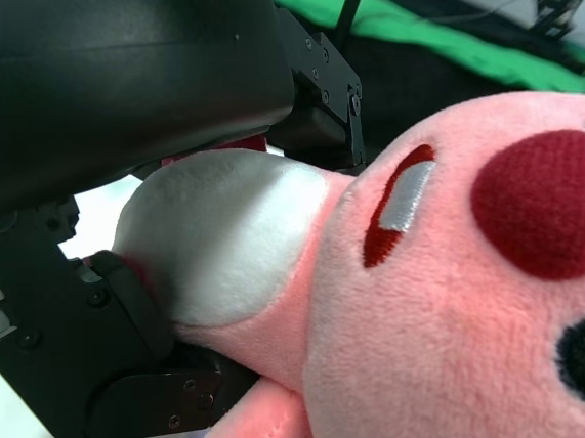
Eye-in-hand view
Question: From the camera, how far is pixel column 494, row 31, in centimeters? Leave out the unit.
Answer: 86.3

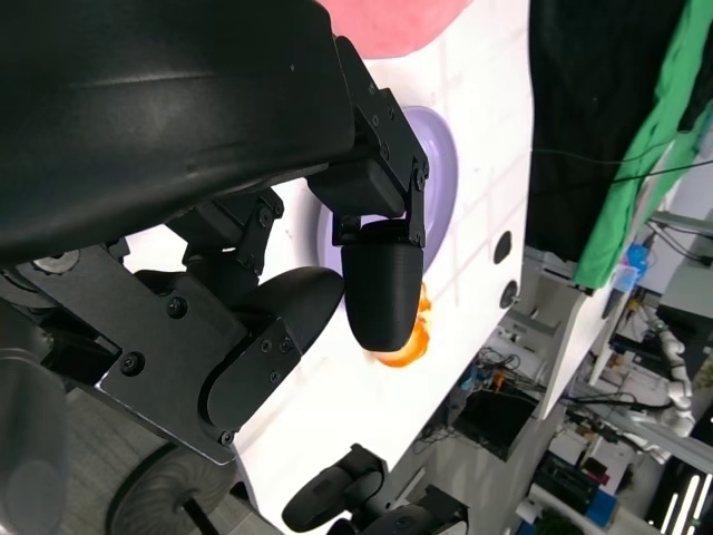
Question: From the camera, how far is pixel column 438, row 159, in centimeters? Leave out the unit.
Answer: 45.4

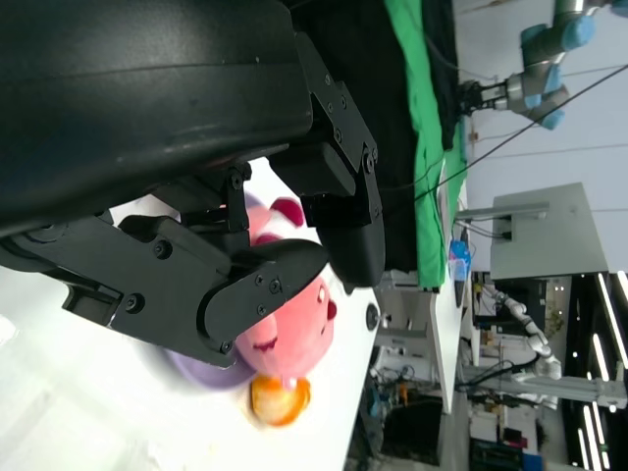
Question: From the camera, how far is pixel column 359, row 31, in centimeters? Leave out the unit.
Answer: 79.0

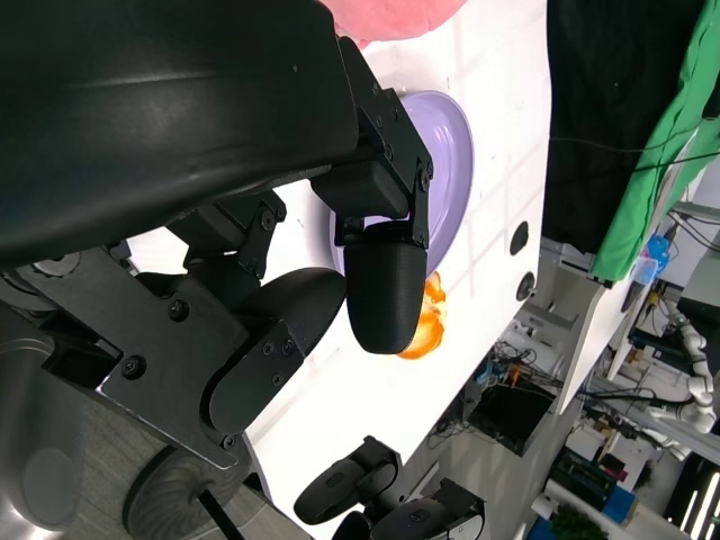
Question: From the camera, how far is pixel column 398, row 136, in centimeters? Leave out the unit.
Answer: 12.6

